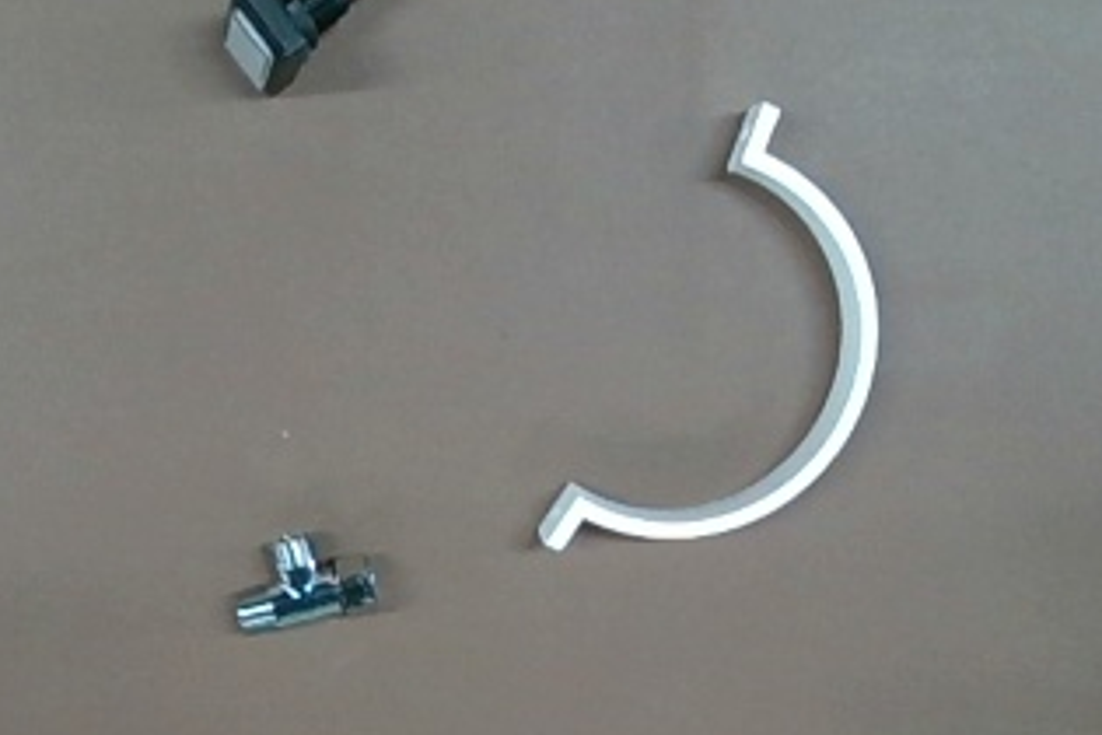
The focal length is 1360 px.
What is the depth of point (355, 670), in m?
0.589
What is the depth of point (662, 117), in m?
0.545
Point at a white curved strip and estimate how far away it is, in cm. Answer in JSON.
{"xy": [578, 505], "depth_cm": 56.1}
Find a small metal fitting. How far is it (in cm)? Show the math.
Position in the image: (306, 593)
Edges: (292, 532), (312, 621)
Apparent size = √((312 - 292)² + (621 - 532)²) = 91 px
Real size ≈ 3.9 cm
Distance = focal length · real size / apparent size = 1360 · 3.9 / 91 = 58.3 cm
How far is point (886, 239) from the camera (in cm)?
55.4
